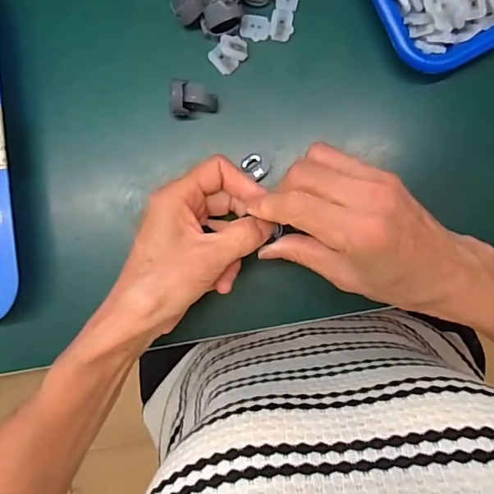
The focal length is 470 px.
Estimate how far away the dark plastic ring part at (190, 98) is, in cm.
34.7
